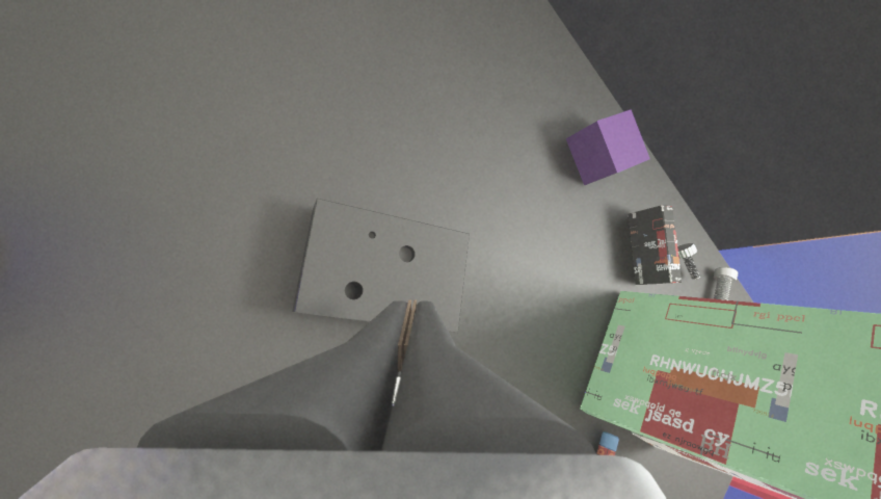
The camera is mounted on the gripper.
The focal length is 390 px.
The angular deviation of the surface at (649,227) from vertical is 0 deg.
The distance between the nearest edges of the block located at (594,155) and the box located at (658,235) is 4.0 cm.
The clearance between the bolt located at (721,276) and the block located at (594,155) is 14.9 cm.
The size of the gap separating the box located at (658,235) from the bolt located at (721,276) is 8.4 cm.
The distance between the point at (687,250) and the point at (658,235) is 5.4 cm.
